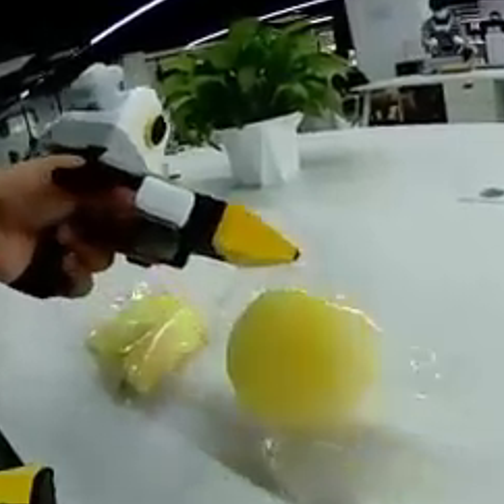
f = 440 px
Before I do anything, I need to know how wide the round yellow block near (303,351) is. 8.7 cm.
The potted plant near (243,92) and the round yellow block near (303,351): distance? 57.5 cm.
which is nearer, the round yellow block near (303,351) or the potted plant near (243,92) The round yellow block.
